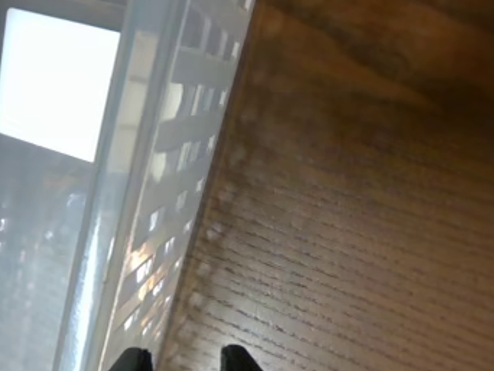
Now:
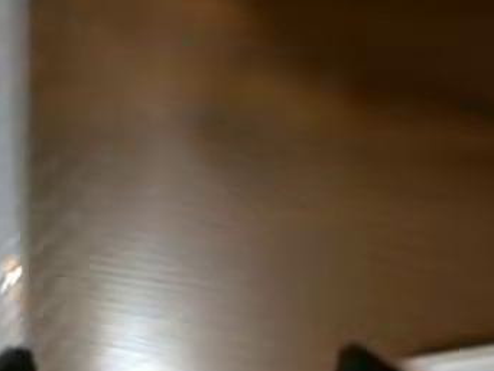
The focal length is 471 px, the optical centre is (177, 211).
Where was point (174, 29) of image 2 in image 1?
[476, 2]
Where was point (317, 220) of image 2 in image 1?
out of view
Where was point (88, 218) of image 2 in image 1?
[301, 211]
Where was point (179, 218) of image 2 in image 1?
[415, 234]
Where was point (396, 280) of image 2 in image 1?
out of view
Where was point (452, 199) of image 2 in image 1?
out of view
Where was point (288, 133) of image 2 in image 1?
out of view
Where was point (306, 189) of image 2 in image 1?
out of view
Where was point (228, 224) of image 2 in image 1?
[478, 254]
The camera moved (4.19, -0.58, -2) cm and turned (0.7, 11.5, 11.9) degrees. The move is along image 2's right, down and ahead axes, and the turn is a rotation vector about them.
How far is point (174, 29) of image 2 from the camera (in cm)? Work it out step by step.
In image 1: (476, 2)
Lens distortion: small
Corrected for the turn = (476, 2) rotated by (-0.7, -11.5, -11.9) degrees = (314, -16)
Shift in x = 314 - 174 = 140 px
Pixels from centre = 314 - 177 = 137 px
Depth = (focal length * move right - pixels from centre * move ahead) / shift = (471 * 4.19 - 137 * (-2)) / 140 = (1973.49 - (-274)) / 140 = 2247.49 / 140 = 16.1 cm
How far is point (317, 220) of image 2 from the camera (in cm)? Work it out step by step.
In image 1: out of view, so can't triangulate
Estimated depth ≈ 16.9 cm
